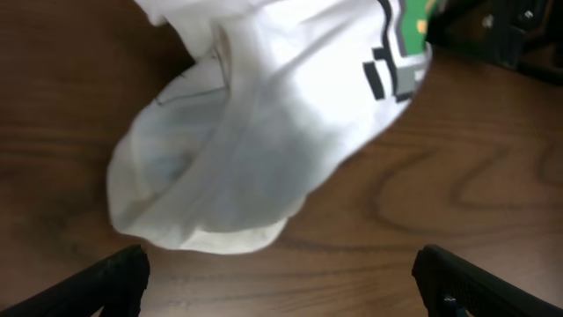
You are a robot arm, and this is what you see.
Pointing the fingers straight at the fabric near [302, 82] calls for a shift of 1.1 cm right and 3.9 cm up.
Looking down the gripper's axis, the fingertips are behind the fabric near [302, 82] by 9.5 cm.
